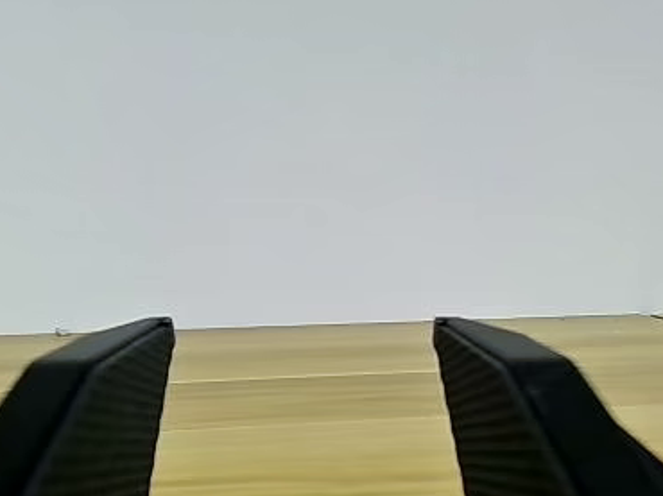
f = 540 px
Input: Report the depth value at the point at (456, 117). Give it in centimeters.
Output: That's 67.6 centimeters.
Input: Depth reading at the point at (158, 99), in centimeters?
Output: Looks like 63.2 centimeters.
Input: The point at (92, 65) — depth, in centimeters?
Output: 61.8 centimeters.
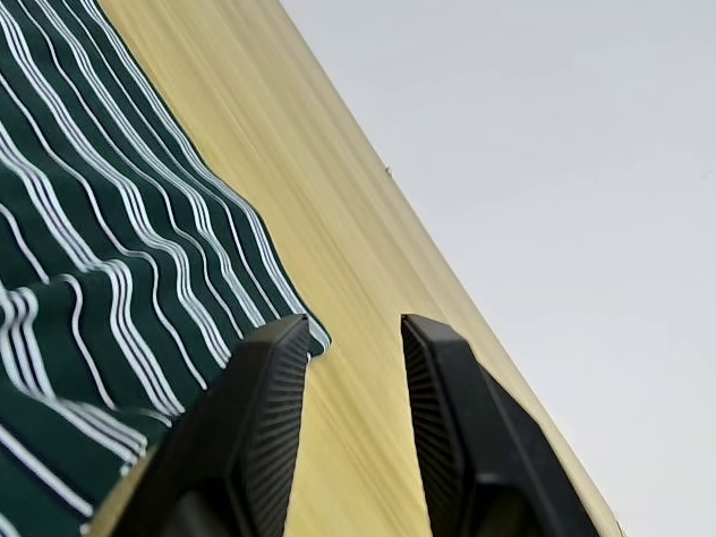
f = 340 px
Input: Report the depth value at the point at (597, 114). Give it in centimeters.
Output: That's 52.8 centimeters.
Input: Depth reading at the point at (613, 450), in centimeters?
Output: Looks like 57.8 centimeters.
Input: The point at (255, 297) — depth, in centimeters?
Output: 20.8 centimeters.
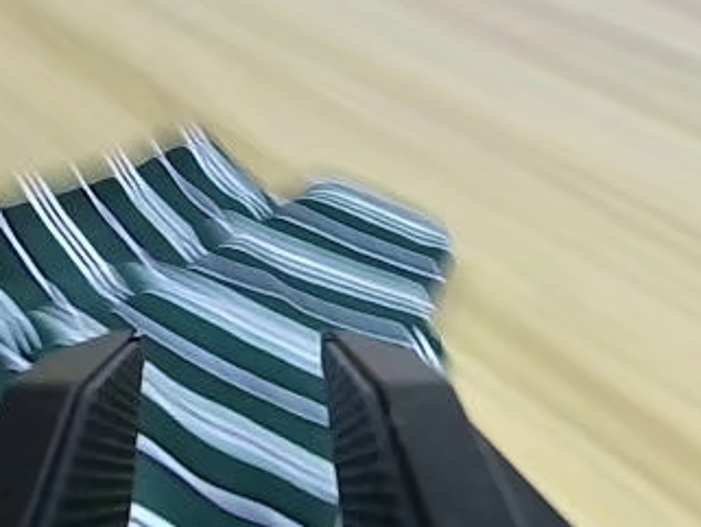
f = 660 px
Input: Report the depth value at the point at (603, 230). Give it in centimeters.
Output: That's 29.4 centimeters.
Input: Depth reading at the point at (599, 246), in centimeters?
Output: Looks like 28.5 centimeters.
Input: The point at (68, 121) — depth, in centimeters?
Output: 27.3 centimeters.
